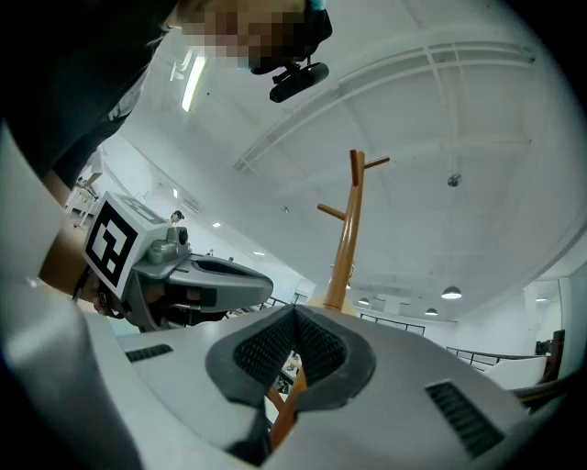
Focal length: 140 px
(1) distance camera the spot at pixel (270, 251)
Solution: 4.4 m
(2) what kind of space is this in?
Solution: It's a large indoor room with a white ceiling and ceiling lights.
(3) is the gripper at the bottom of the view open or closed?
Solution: It looks at least partly open, with a gap visible between the fingers.
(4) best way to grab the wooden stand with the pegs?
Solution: Grip the upright pole, clear of the pegs.
(5) Say how far the spot at pixel (359, 291) is from the coat rack located at (349, 234).
Solution: 7.3 m
